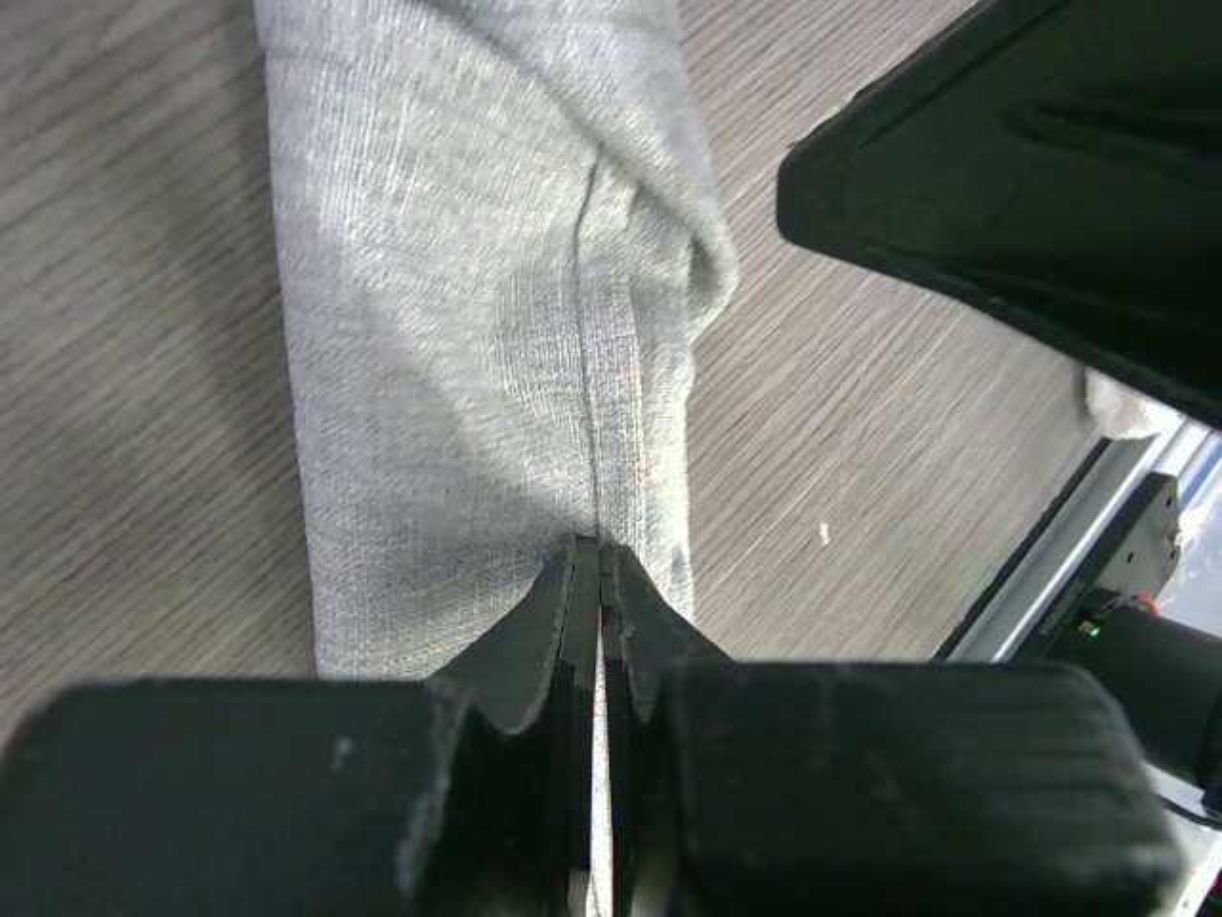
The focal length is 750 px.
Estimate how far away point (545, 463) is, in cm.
14.1
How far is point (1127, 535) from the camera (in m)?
0.355
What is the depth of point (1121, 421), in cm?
30.4
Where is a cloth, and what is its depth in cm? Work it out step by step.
Position in the image: (503, 239)
Edges: (290, 343), (721, 304)
Apparent size = √((721 - 290)² + (343 - 304)²) = 433 px
Actual size ≈ 8.4 cm
Distance from the camera = focal length × actual size / apparent size = 750 × 8.4 / 433 = 14.5 cm
